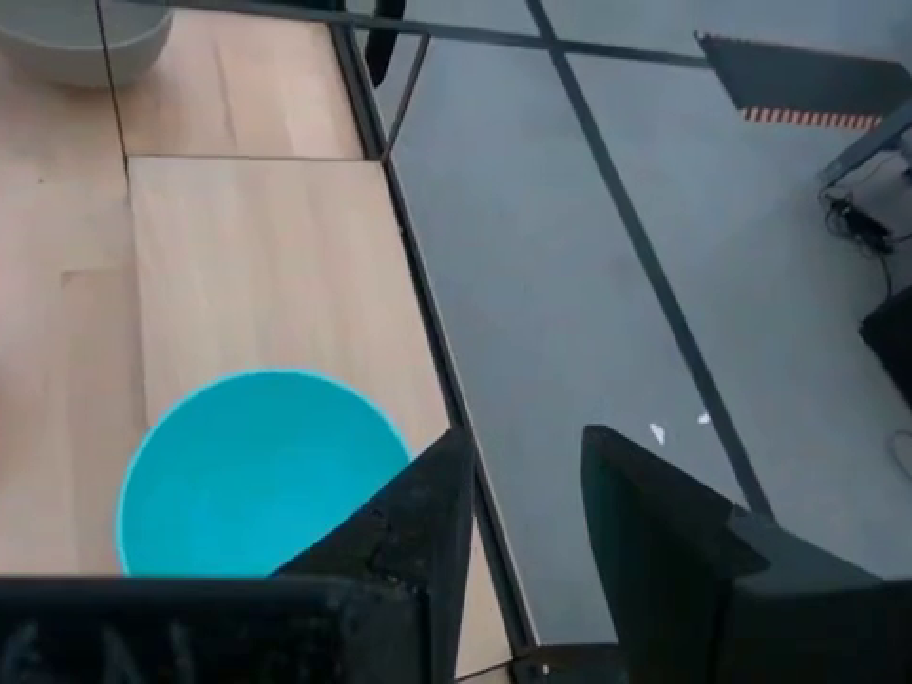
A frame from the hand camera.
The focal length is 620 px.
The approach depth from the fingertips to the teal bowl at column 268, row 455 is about 22.4 cm.
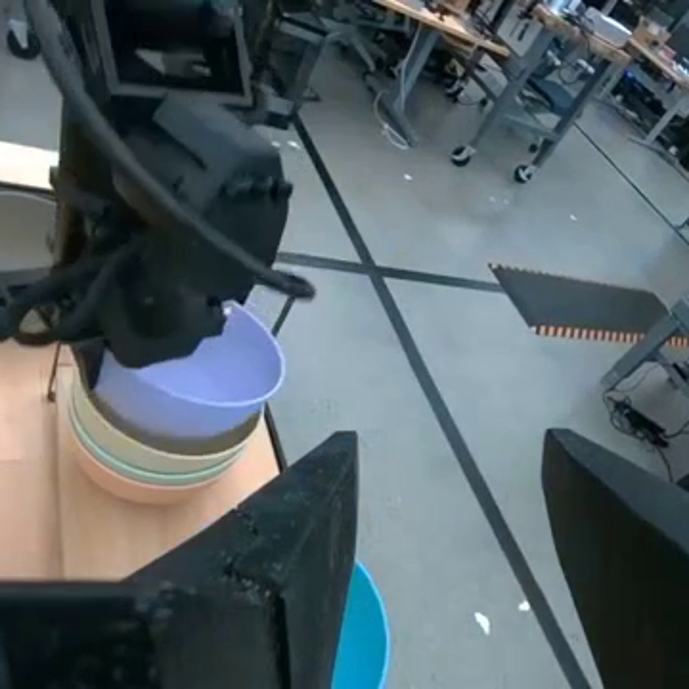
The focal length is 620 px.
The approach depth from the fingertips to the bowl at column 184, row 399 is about 30.0 cm.
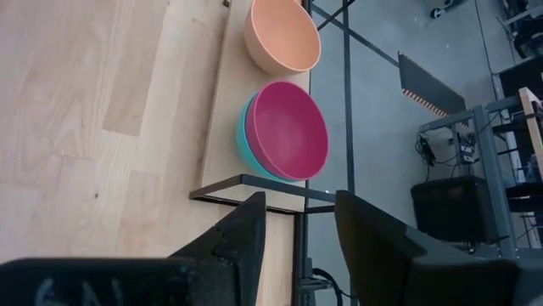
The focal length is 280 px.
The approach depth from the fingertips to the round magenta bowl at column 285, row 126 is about 34.4 cm.
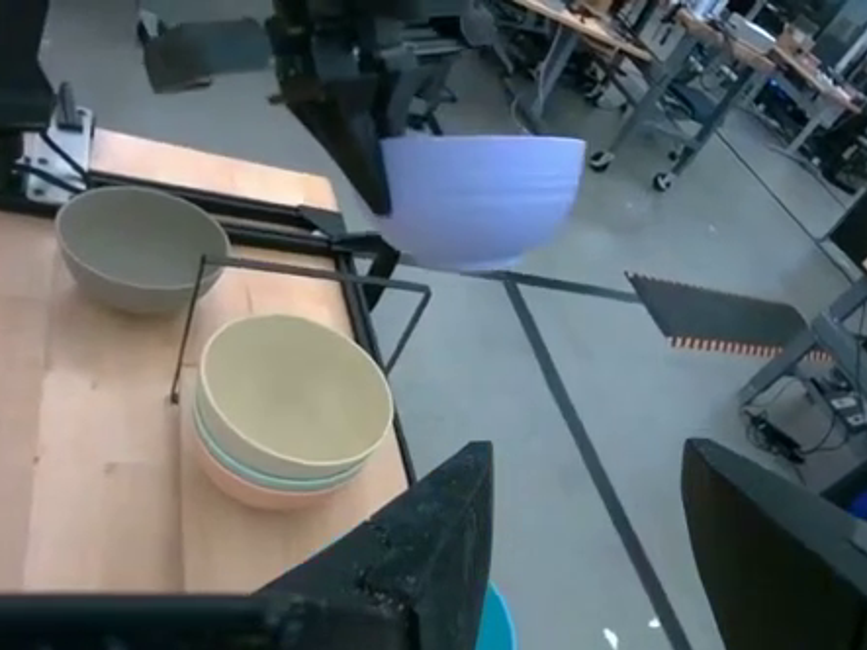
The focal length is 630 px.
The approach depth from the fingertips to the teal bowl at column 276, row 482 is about 30.3 cm.
